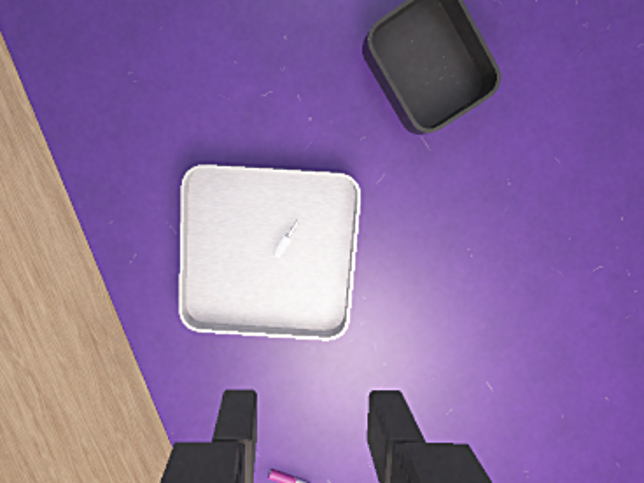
**How much more must the gripper move forward for its fingers to be level with the tray located at <245, 242>? A rough figure will do. Tell me briefly.**
About 31 centimeters.

**Up or down from the gripper's aim in the wrist cam: how far to the battery? A rough figure will do. Tell me briefly.**
I'd say 25 centimeters down.

**Would the battery remain out ahead of the end effector after it moves 42 centimeters forward?**
No

**From the wrist cam's point of view, where is the tray located at <431, 60> relative to the gripper's aim, horizontally and vertically? A rough figure will do. Tell me briefly.**
Move the gripper 12 centimeters to the right and 16 centimeters up.

